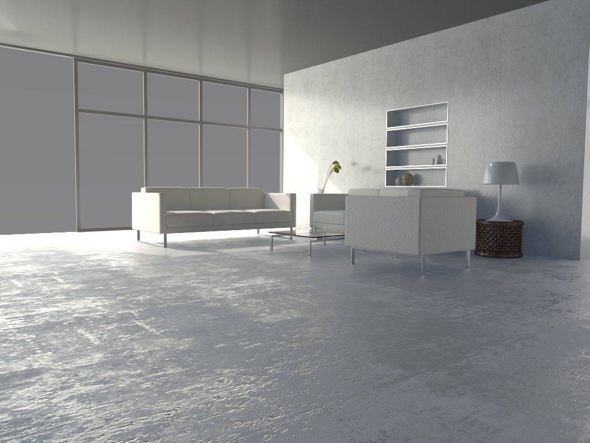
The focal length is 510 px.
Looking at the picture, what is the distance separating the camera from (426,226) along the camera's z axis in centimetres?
384

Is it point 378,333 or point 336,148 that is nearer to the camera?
point 378,333

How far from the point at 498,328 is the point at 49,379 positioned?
191cm

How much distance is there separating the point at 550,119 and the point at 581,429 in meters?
4.30

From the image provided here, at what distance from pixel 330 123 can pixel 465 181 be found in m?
2.43

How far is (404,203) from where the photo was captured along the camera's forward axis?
3899 mm

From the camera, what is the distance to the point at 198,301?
2923 mm

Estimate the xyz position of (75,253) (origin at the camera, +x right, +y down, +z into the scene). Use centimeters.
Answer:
(-215, 31, 499)

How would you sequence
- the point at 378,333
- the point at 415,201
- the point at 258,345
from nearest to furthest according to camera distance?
the point at 258,345 < the point at 378,333 < the point at 415,201

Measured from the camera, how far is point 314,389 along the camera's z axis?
5.41 ft

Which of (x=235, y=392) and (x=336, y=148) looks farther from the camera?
(x=336, y=148)

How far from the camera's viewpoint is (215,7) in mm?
5242

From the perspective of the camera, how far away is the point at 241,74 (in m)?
8.33

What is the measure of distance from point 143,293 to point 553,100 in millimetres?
4227

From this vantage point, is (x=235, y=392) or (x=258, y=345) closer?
(x=235, y=392)

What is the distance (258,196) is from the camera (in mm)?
6982

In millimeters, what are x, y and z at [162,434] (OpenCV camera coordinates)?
(-349, 557, 1342)

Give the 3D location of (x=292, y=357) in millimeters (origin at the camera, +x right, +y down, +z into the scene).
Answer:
(-8, 521, 1963)

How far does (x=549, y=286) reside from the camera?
348 centimetres

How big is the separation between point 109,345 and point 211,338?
413 mm

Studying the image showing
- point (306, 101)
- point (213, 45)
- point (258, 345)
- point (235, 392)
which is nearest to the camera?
point (235, 392)

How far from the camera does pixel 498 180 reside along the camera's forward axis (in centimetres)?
492

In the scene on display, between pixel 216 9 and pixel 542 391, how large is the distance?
4.85 metres
